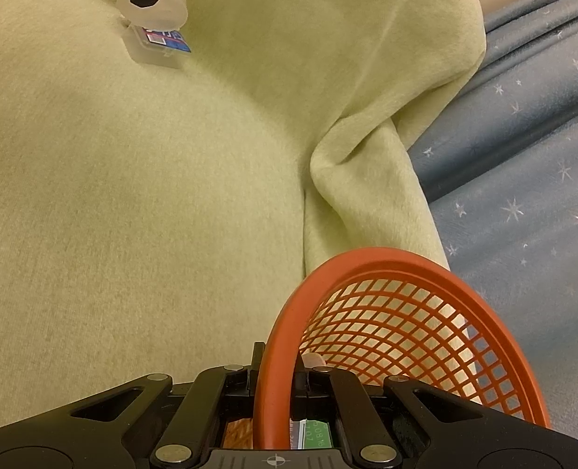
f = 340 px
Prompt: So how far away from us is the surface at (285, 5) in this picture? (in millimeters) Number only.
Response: 419

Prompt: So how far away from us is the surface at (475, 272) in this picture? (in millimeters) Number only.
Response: 524

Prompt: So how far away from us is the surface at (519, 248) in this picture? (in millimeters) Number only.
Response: 495

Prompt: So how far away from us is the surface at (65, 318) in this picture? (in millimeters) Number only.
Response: 197

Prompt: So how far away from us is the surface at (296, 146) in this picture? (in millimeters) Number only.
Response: 514

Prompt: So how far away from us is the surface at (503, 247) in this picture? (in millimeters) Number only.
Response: 510

